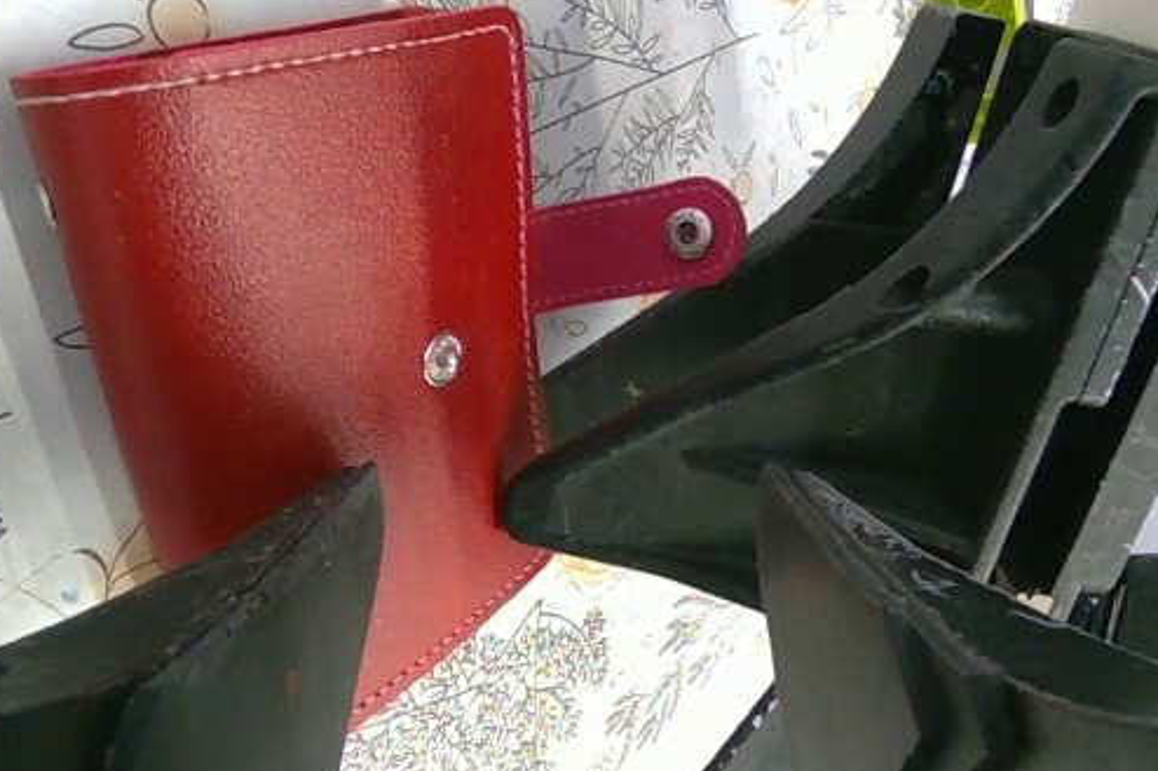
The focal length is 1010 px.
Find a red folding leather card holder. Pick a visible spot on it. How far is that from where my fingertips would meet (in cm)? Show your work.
Where the fingertips would meet: at (573, 494), depth: about 14.9 cm
Red folding leather card holder: at (317, 263), depth: about 13.7 cm
Ahead = object depth - fingertip depth = 13.7 - 14.9 = -1.2 cm
Right of the fingertips: about -3.5 cm
Down from the fingertips: about -3.3 cm
Straight-line distance = sqrt(ahead^2 + right^2 + down^2) = sqrt((-1.2)^2 + (-3.5)^2 + (-3.3)^2) = 5.0 cm
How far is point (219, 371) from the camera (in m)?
0.133
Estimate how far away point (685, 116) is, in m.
0.251
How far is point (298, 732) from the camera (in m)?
0.105
